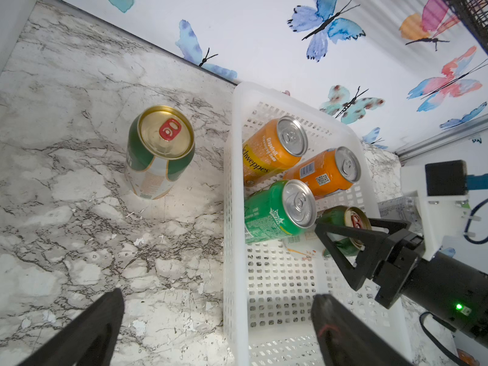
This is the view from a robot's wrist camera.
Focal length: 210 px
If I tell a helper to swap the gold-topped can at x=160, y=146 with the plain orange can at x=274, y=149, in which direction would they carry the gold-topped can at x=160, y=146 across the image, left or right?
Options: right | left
right
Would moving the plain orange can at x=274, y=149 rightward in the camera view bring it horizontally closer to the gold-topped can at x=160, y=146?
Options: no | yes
no
